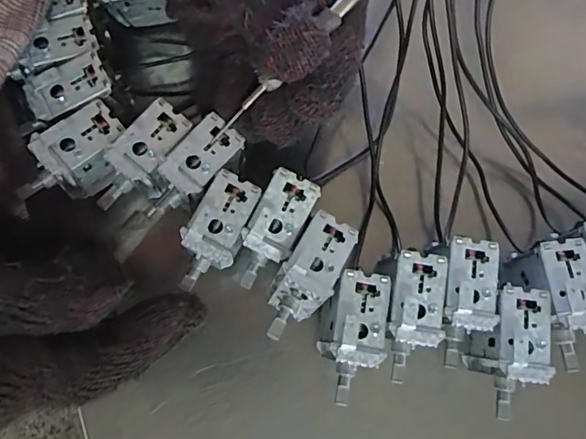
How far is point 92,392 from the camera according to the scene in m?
0.190

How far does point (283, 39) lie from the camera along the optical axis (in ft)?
0.633

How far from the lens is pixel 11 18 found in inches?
8.49

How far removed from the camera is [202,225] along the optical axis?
20.8 cm

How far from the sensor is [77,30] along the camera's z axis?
9.33 inches

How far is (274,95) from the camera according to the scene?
21.4 cm

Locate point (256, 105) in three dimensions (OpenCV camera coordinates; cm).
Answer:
(-1.6, -5.1, 21.8)

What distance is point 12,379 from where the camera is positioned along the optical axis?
0.575ft

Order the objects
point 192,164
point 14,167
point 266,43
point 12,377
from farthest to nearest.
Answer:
point 14,167 → point 192,164 → point 266,43 → point 12,377

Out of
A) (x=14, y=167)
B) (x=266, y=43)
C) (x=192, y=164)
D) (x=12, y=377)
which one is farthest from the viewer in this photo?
(x=14, y=167)

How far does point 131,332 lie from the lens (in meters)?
0.199

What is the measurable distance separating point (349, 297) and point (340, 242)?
0.024m

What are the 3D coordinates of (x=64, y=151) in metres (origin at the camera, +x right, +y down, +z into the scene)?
(-0.103, -0.031, 0.220)

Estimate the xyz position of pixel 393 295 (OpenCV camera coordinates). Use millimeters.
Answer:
(43, 32, 207)

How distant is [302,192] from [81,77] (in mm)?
118

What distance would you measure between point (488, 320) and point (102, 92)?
20.2 centimetres

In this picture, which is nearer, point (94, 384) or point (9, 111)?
point (94, 384)

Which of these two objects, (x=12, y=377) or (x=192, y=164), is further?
(x=192, y=164)

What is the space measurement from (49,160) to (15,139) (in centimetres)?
5.1

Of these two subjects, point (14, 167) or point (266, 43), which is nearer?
point (266, 43)

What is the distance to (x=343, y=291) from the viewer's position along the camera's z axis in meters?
0.206

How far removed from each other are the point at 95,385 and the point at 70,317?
2.9 cm

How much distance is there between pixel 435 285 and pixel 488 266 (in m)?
0.026
